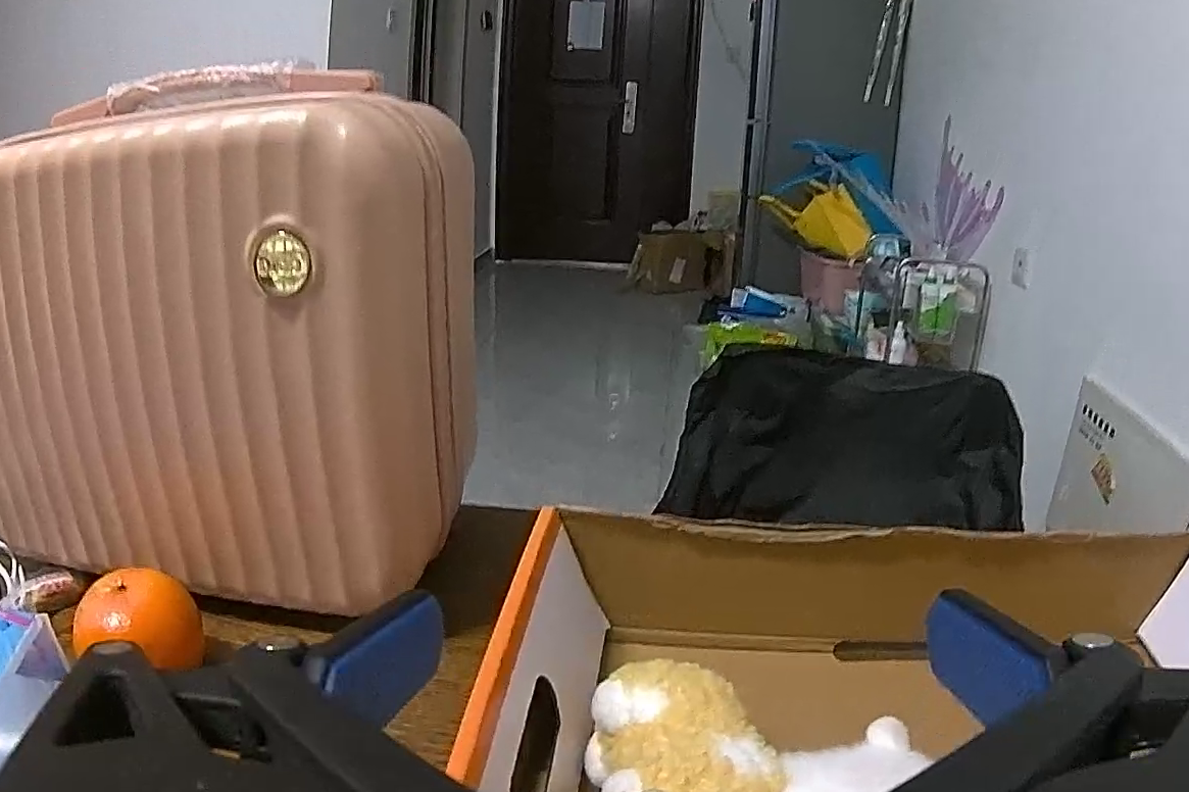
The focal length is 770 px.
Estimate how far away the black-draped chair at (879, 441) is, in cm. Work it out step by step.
Physical size ≈ 50.1 cm
Opposite edges: (681, 432), (1023, 448)
Apparent size = √((1023 - 681)² + (448 - 432)²) = 342 px
Depth = focal length · physical size / apparent size = 770 · 50.1 / 342 = 112.8 cm
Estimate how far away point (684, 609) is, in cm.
33.6
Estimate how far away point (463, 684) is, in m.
0.306
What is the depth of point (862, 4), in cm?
247.4
